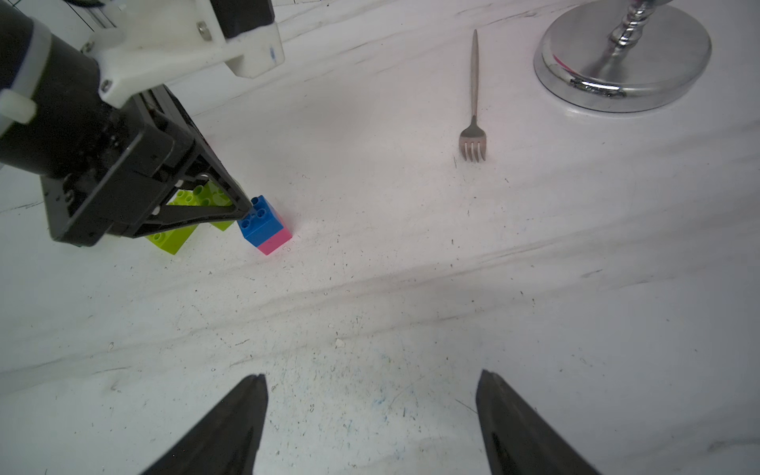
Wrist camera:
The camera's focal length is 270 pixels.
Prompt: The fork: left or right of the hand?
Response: right

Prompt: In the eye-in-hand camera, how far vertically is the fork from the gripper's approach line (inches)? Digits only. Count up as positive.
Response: +2.0

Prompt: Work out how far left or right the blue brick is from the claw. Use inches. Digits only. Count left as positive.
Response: +4.1

